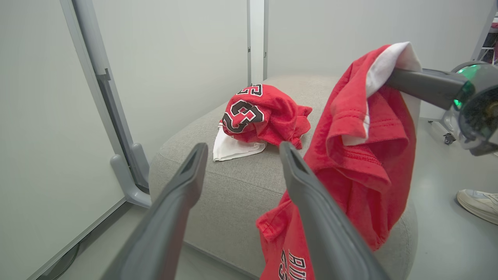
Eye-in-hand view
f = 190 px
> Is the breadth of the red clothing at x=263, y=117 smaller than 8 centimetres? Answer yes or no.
No.
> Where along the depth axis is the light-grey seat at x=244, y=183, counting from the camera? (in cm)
Its depth is about 34.3 centimetres.
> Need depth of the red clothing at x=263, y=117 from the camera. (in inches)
The red clothing at x=263, y=117 sits about 13.2 inches away.
